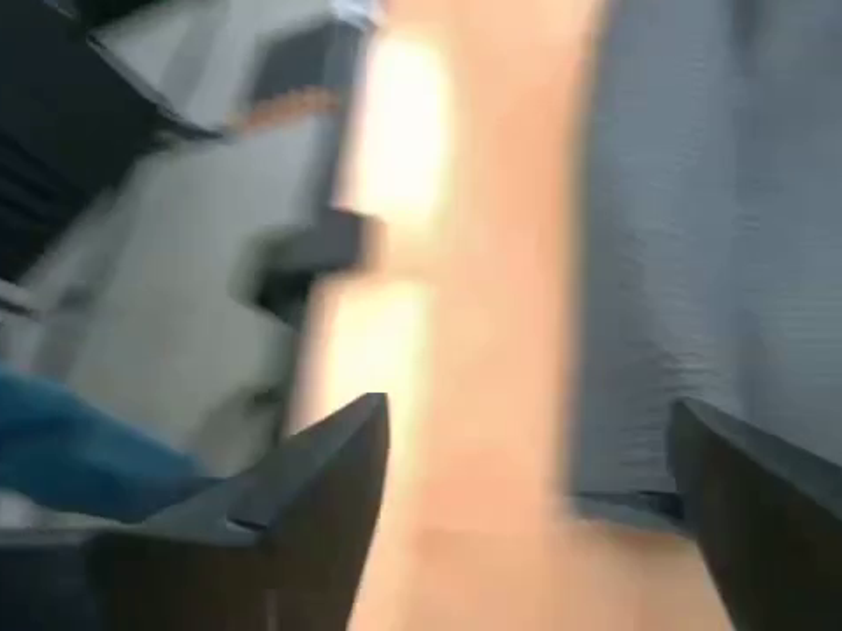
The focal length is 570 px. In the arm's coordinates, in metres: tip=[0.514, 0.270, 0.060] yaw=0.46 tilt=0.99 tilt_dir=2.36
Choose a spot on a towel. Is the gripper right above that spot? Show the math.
Towel: pixel (830, 230)
Where the gripper would land: (595, 474)
Gap right in the image ~ 0.071 m
Gap up in the image ~ 0.064 m
Image right, in the arm's axes = (cos(yaw), sin(yaw)) = (cos(0.46), sin(0.46)) = (0.896, 0.444)
Image up, in the arm's axes = (-sin(yaw), cos(yaw)) = (-0.444, 0.896)
Move = gap right * image right + gap up * image up = 0.071 * (0.896, 0.444) + 0.064 * (-0.444, 0.896) = (0.035, 0.089) m
New position = tip + move = (0.514, 0.270) + (0.035, 0.089) = (0.549, 0.359) m
Length of the move = sqrt(0.035**2 + 0.089**2) = 0.096 m
Lined up (within 0.02 m)? 0.096 >= 0.02, so no
